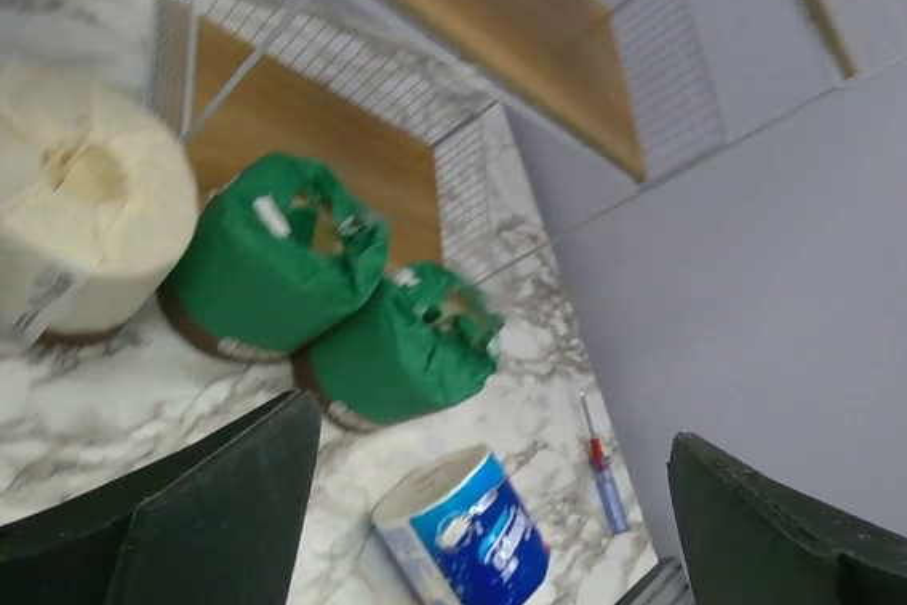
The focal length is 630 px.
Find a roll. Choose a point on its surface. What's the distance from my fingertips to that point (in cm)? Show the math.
Where the fingertips would meet: pixel (489, 448), depth ≈ 14.9 cm
Roll: pixel (98, 184), depth ≈ 31.8 cm
Ahead = object depth - fingertip depth = 31.8 - 14.9 = 16.9 cm
Right of the fingertips ≈ -20.8 cm
Down from the fingertips ≈ -11.3 cm
Distance = √(ahead² + right² + down²) = √(16.9² + (-20.8)² + (-11.3)²) = 29.1 cm
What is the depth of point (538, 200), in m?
0.89
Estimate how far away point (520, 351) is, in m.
0.75
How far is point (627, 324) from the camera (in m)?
0.84
